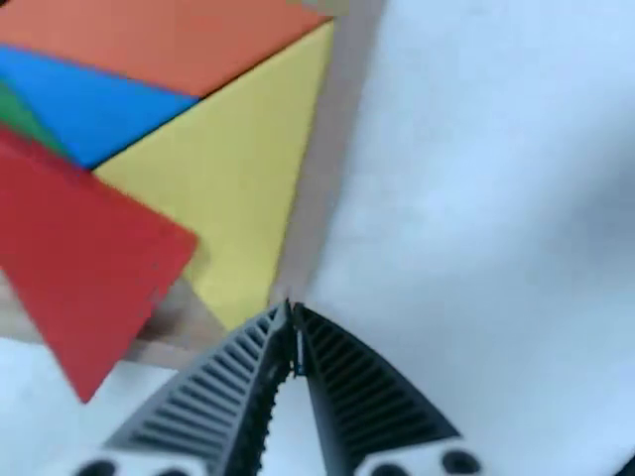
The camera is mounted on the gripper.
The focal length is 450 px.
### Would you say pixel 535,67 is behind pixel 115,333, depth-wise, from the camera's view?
no

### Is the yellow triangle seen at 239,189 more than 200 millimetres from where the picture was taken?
no

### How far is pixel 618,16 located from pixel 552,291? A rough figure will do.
75 millimetres

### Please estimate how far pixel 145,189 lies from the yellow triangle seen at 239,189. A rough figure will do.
26 millimetres

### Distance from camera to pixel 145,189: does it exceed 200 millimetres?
no

